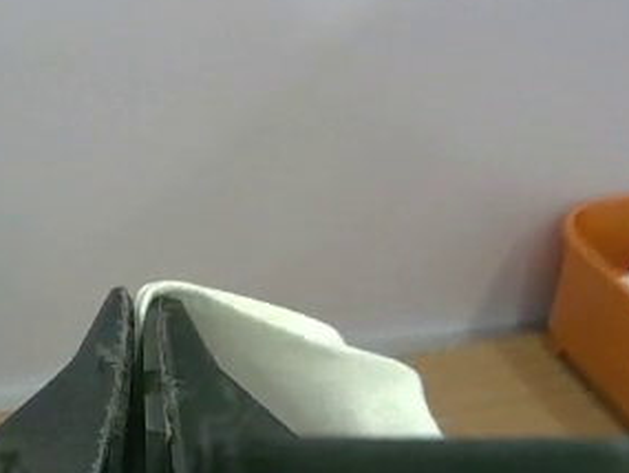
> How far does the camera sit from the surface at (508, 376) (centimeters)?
Approximately 105.2 cm.
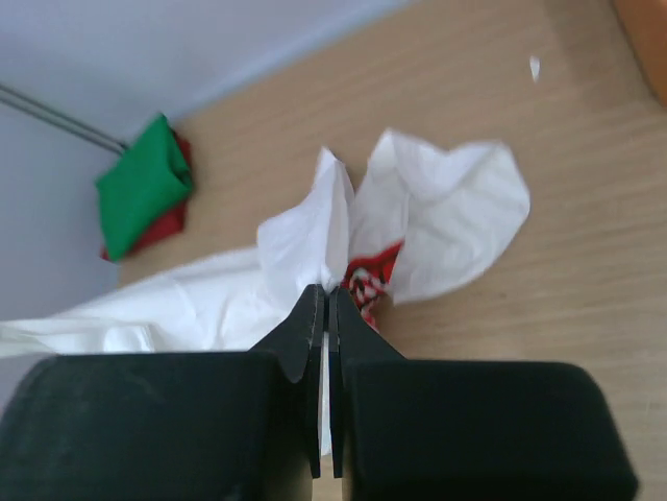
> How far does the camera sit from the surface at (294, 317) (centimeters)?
Approximately 11.0 cm.
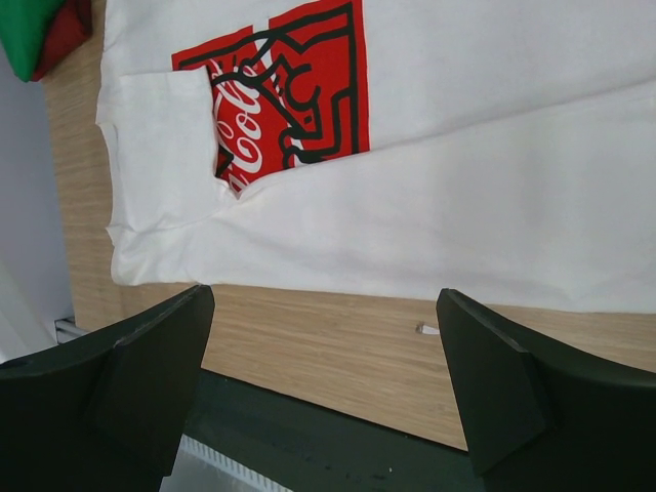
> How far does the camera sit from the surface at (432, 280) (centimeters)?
Approximately 30.7 cm.
